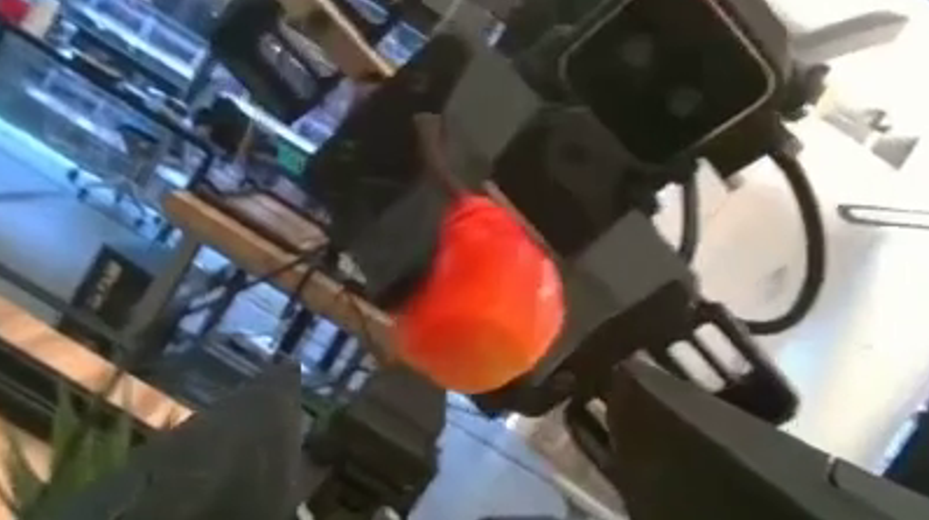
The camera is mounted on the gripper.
### How wide is the held fruit, so I know how far to open the claw?
Just about 2.4 centimeters.

### how far away is the held fruit from the camera in this shot
Approximately 12.0 centimeters.

